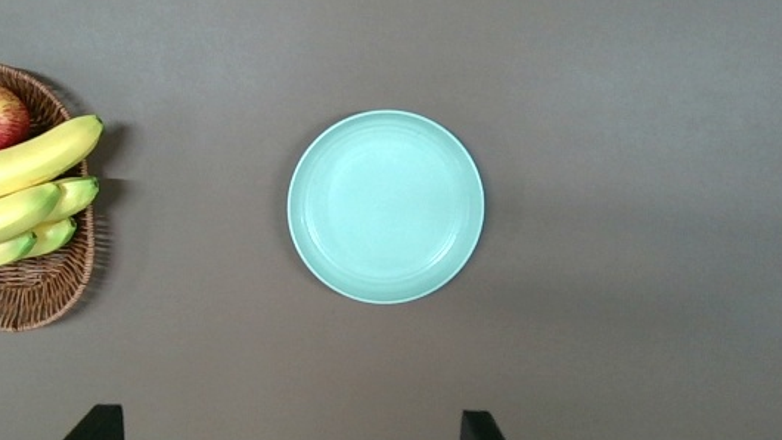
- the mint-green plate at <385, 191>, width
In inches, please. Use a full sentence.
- The mint-green plate at <385, 191> is roughly 7.8 inches across.
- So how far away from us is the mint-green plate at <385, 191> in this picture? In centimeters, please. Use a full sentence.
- From the viewpoint of this photo, the mint-green plate at <385, 191> is 59.6 centimeters away.
